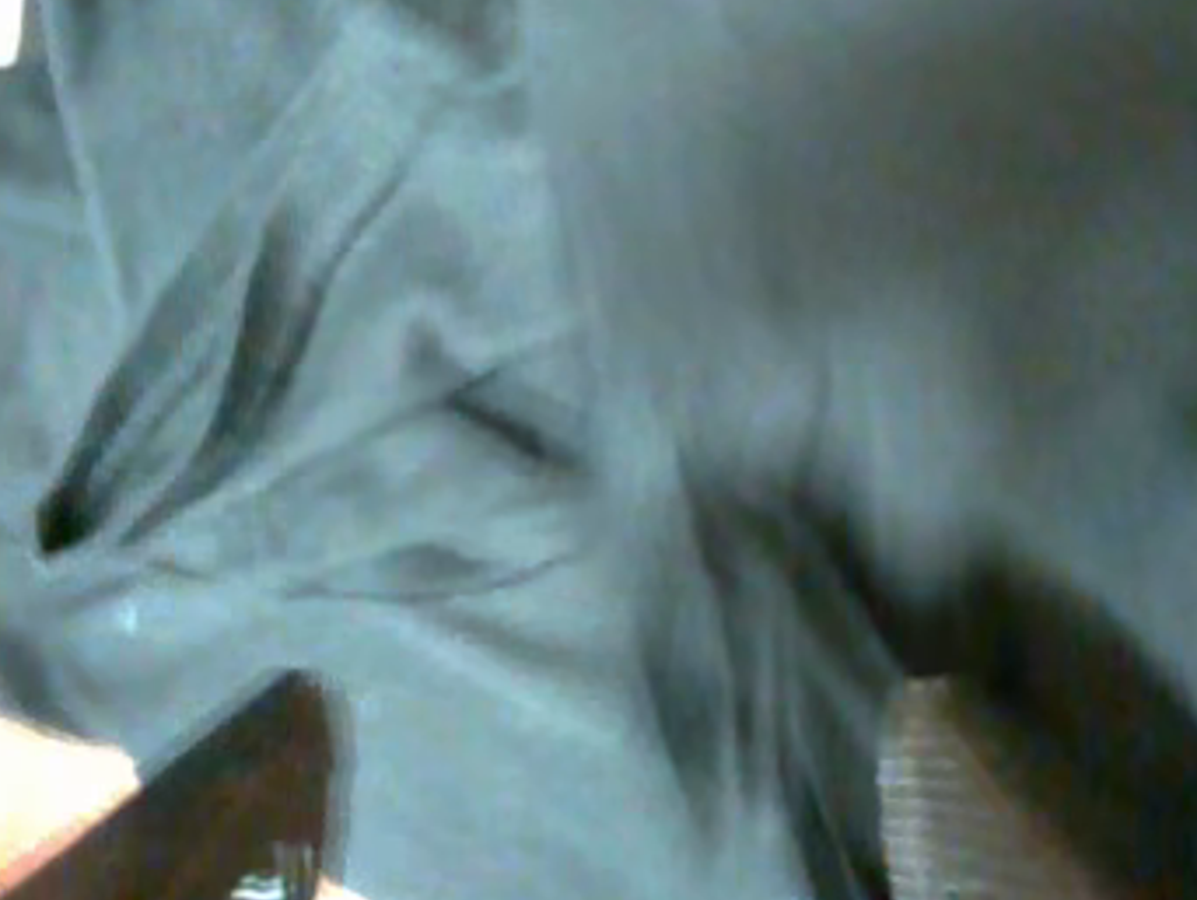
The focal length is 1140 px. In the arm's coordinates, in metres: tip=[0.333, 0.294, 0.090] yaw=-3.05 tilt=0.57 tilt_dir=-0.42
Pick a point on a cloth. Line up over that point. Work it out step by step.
Cloth: pixel (729, 113)
Where the gripper would land: (904, 464)
Error right in the picture ≈ -0.029 m
Error up in the picture ≈ 0.052 m
Picture right, in the arm's axes = (cos(yaw), sin(yaw)) = (cos(-3.05), sin(-3.05)) = (-0.996, -0.091)
Picture up, in the arm's axes = (-sin(yaw), cos(yaw)) = (0.091, -0.996)
Move = error right × picture right + error up × picture up = -0.029 × (-0.996, -0.091) + 0.052 × (0.091, -0.996) = (0.034, -0.049) m
New position = tip + move = (0.333, 0.294) + (0.034, -0.049) = (0.367, 0.245) m
Distance to move = √(0.034² + (-0.049)²) = 0.060 m
Lined up before moving (within 0.02 m)? 0.060 ≥ 0.02, so no
